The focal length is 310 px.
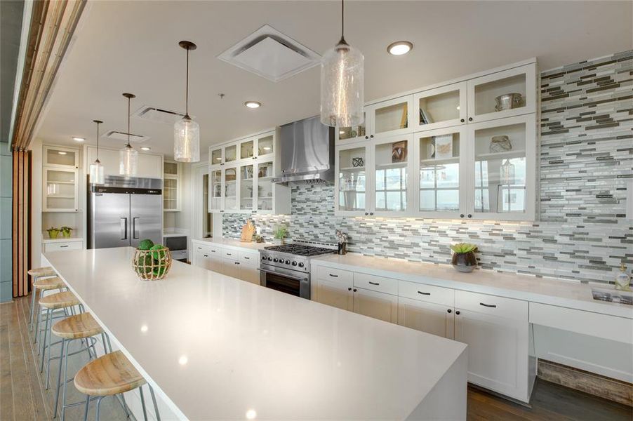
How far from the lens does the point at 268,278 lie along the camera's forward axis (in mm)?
3779

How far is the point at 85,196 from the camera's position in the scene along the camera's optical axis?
5.36m

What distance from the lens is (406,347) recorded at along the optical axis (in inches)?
46.8

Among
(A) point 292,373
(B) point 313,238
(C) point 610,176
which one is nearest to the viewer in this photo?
(A) point 292,373

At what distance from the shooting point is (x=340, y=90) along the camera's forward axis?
49.8 inches

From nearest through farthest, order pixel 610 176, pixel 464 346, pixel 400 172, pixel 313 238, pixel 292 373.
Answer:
pixel 292 373 < pixel 464 346 < pixel 610 176 < pixel 400 172 < pixel 313 238

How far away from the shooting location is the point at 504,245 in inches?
103

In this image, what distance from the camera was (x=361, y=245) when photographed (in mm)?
3568

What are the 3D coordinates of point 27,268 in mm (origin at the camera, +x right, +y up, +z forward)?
(-4381, -876, 4719)

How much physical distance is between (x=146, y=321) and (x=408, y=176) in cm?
232

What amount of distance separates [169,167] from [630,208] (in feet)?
23.0

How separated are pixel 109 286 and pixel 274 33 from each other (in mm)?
1931

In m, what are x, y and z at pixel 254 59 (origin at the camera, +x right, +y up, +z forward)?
(-0.45, 1.09, 2.25)

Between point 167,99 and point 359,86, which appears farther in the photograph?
point 167,99

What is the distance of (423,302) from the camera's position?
249cm

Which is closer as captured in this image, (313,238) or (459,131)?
(459,131)

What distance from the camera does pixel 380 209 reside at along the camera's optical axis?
3068mm

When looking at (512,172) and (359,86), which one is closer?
(359,86)

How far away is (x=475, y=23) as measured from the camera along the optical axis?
1.82 m

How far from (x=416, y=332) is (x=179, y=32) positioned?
2.16m

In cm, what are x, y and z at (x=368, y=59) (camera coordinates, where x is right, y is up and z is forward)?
(38, 110, 228)

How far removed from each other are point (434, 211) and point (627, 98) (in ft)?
4.83

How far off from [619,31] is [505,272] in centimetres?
177
